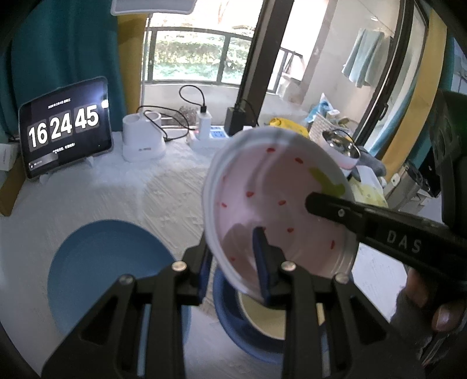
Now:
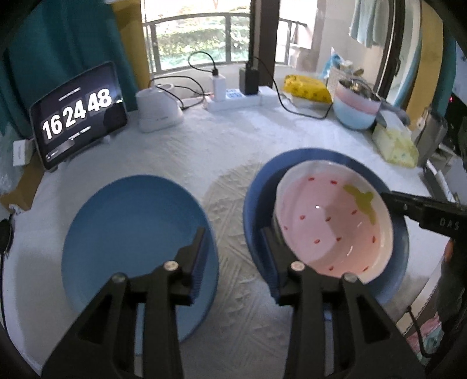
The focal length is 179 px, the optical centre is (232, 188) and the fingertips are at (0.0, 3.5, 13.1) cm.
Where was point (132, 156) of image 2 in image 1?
[113, 186]
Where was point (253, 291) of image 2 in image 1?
[220, 331]
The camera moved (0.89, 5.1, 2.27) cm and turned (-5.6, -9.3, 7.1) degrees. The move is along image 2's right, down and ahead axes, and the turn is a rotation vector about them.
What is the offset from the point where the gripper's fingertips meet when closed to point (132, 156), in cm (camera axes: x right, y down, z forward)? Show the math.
In image 1: (113, 186)
Lens distortion: too large to triangulate
Depth ~ 28.8 cm
Right of the camera ~ -18.1 cm
Down from the camera ~ -5.8 cm
Offset = (right, down, depth) - fingertips = (-18.1, -5.8, 28.8) - (0.0, 3.5, 13.1) = (-18.1, -9.3, 15.7) cm
If I closed now, would that point be between the fingertips? no
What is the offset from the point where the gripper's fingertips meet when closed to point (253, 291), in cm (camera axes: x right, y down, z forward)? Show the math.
In image 1: (220, 331)
Lens distortion: too large to triangulate
Depth ~ 16.0 cm
Right of the camera ~ 2.2 cm
Down from the camera ~ 10.5 cm
Offset = (right, down, depth) - fingertips = (2.2, 10.5, 16.0) - (0.0, 3.5, 13.1) = (2.2, 7.0, 2.9) cm
If I closed now, would that point be between the fingertips? no
